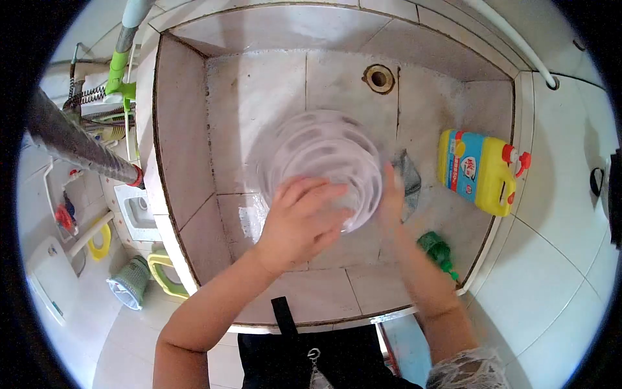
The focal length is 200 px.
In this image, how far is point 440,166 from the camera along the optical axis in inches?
16.78

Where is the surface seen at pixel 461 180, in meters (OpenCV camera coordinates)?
(0.308, -0.042, 0.358)

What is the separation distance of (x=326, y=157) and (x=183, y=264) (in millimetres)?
281

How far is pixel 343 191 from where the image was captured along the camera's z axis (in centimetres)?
24.6

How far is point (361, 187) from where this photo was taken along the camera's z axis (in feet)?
0.896

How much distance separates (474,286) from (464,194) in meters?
0.277

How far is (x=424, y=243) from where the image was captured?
49.1 centimetres

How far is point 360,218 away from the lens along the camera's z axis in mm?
305

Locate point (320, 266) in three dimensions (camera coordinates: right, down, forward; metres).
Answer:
(-0.002, 0.178, 0.510)

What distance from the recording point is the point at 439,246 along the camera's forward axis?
1.643 feet

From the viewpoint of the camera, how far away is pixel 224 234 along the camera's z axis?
0.430 meters

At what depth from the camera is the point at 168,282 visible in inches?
38.21

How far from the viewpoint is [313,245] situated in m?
0.231

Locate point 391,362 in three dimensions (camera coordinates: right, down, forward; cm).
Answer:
(36.7, 85.2, 73.8)
